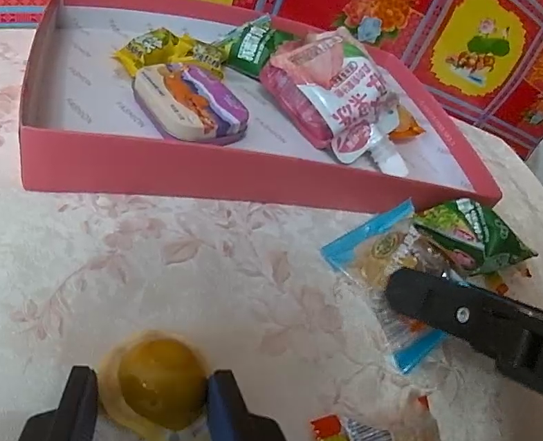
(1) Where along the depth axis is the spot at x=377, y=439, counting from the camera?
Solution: 12.4 centimetres
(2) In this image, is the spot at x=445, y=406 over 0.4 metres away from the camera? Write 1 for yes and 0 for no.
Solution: 0
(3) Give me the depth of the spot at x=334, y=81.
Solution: 23.7 centimetres
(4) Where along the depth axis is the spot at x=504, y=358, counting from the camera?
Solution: 11.8 centimetres
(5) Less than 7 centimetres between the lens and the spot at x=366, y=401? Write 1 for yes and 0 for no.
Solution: 0
